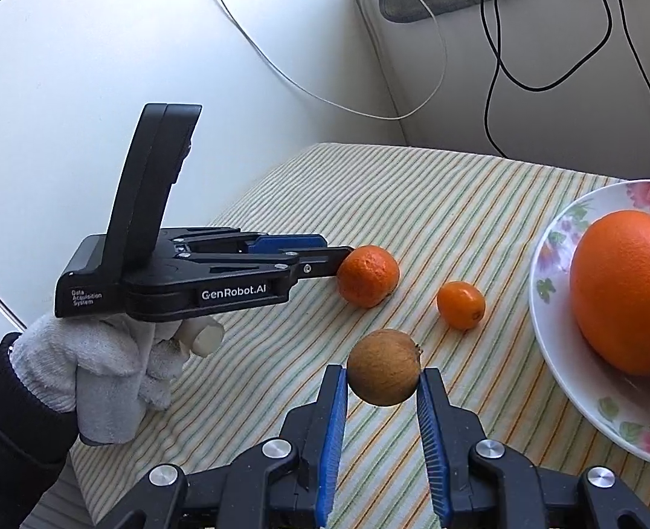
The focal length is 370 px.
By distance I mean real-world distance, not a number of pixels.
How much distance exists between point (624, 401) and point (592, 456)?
2.9 cm

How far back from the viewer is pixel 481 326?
187 millimetres

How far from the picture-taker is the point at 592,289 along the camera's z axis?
11.7cm

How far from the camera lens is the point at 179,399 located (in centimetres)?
23.9

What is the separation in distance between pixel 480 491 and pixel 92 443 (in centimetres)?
24.1

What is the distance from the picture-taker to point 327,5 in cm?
45.2

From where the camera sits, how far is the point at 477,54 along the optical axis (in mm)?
408

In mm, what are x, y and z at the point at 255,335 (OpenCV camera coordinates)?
(-50, 49, 256)

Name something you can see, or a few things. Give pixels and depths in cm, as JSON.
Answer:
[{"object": "flowered white bowl", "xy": [551, 241], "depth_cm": 16.6}, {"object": "brown kiwi", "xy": [385, 366], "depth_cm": 11.1}]

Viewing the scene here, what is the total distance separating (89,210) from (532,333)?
0.410 meters

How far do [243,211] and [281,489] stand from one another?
14.58 inches

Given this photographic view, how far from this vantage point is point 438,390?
0.098 meters

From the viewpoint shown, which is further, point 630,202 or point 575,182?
point 575,182

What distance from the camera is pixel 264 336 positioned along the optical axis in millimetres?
252

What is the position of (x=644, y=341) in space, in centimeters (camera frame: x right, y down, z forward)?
(11.2, 2.6, 9.3)

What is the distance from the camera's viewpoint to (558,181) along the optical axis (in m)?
0.242

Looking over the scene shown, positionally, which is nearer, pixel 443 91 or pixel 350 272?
pixel 350 272

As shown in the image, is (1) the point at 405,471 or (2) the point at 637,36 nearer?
(1) the point at 405,471
